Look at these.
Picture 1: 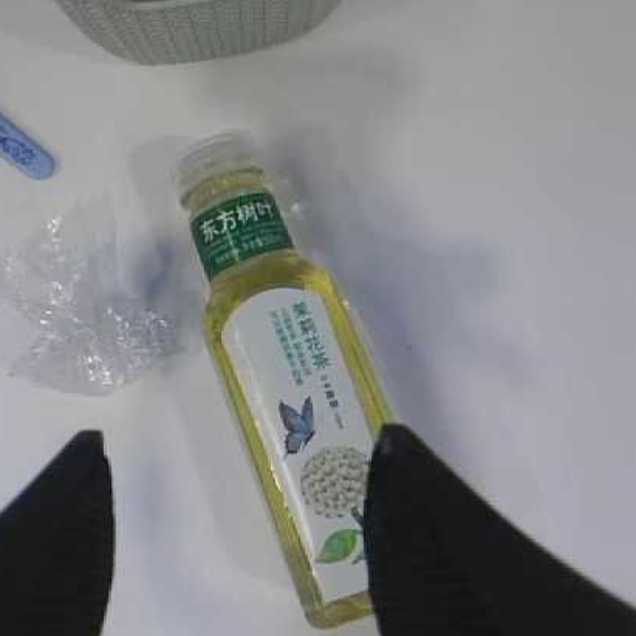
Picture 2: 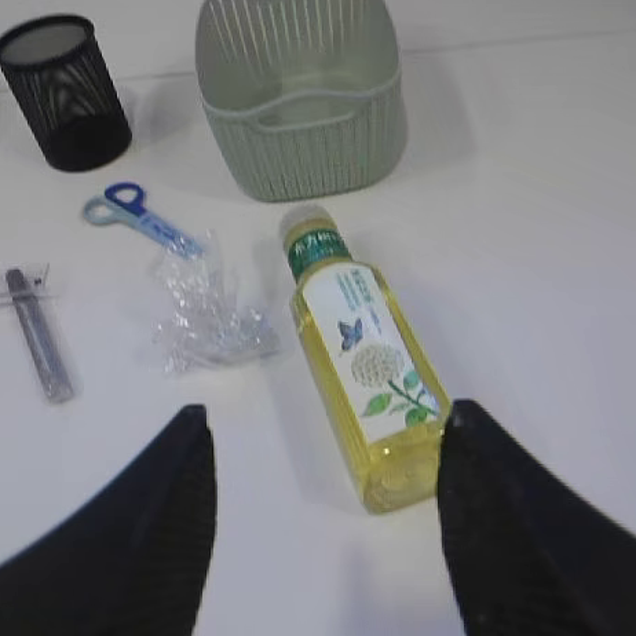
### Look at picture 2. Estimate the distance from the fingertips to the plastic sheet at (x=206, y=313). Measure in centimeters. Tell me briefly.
Distance from the fingertips to the plastic sheet at (x=206, y=313): 36.3cm.

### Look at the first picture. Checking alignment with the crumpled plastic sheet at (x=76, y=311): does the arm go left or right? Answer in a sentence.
Relative to the gripper, the crumpled plastic sheet at (x=76, y=311) is on the left.

